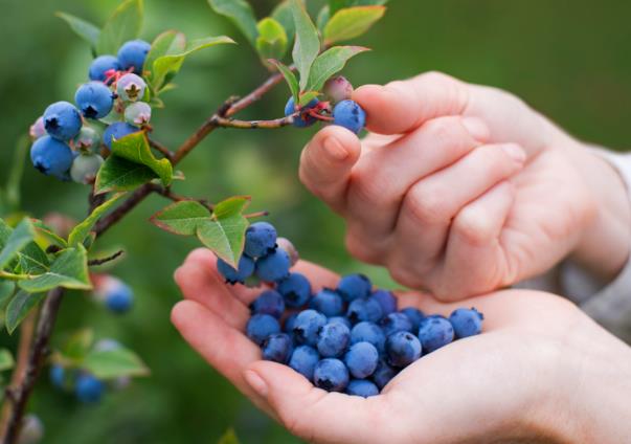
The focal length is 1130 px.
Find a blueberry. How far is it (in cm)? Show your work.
Position in the image: (51, 157)
Edges: (34, 142), (69, 169)
Apparent size = sqrt((69 - 34)^2 + (169 - 142)^2) = 44 px
Actual size ≈ 1.6 cm
Depth = focal length * actual size / apparent size = 1130 * 1.6 / 44 = 41.1 cm
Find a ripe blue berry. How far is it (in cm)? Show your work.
Position in the image: (62, 120)
Edges: (52, 104), (71, 137)
Apparent size = sqrt((71 - 52)^2 + (137 - 104)^2) = 38 px
Actual size ≈ 1.3 cm
Depth = focal length * actual size / apparent size = 1130 * 1.3 / 38 = 38.7 cm
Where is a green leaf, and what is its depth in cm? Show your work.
Position in the image: (178, 59)
Edges: (152, 78), (225, 36)
Apparent size = sqrt((225 - 152)^2 + (78 - 36)^2) = 84 px
Actual size ≈ 3.0 cm
Depth = focal length * actual size / apparent size = 1130 * 3.0 / 84 = 40.4 cm
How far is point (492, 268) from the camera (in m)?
0.499
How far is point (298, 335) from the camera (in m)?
0.454
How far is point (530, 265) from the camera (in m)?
0.533
